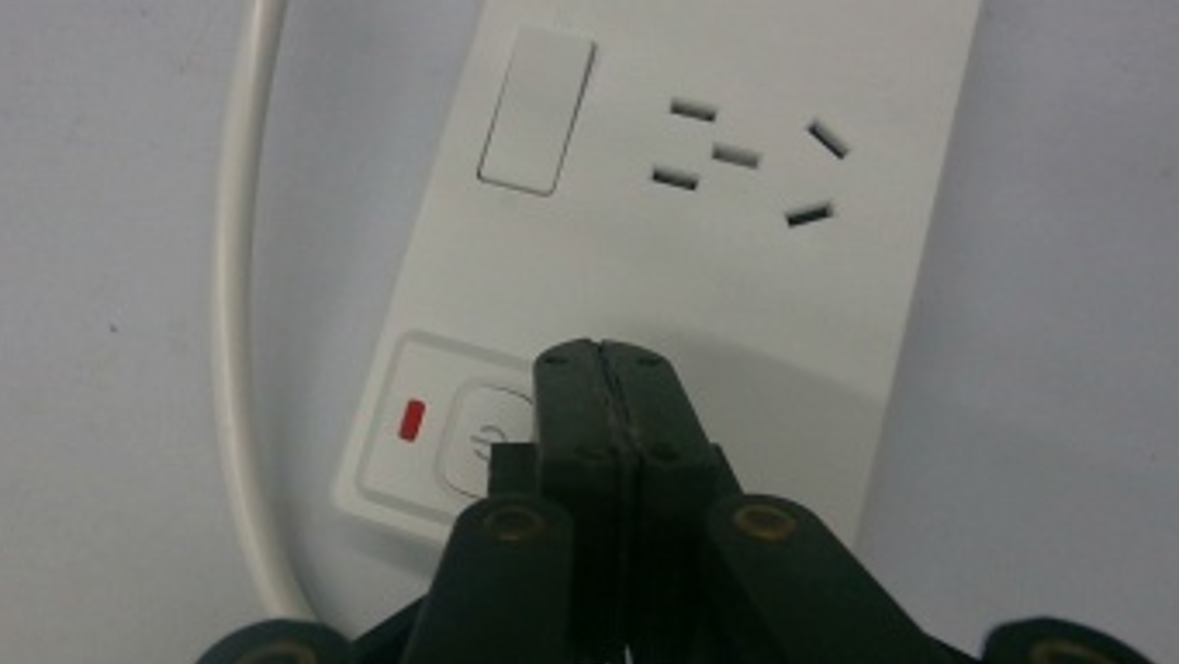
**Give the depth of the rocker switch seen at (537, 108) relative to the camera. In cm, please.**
roughly 13.0 centimetres

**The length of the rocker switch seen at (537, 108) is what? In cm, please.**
roughly 2.9 centimetres

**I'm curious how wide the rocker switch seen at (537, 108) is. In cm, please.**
roughly 1.4 centimetres

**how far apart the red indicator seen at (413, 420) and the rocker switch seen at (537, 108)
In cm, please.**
roughly 5.8 centimetres

